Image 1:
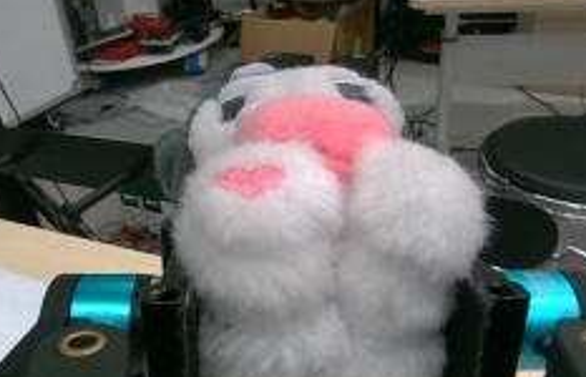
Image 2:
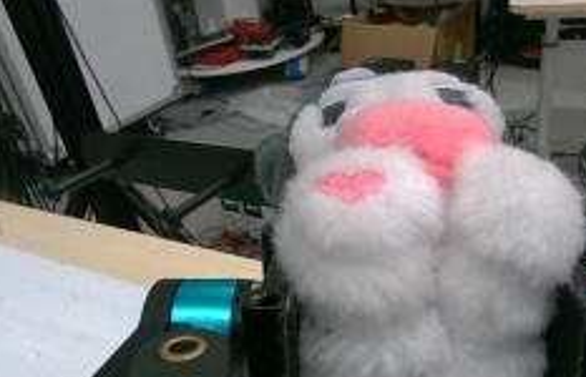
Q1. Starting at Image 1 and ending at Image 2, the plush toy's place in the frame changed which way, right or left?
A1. right

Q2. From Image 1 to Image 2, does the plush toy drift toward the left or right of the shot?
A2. right

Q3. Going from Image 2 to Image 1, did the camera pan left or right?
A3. right

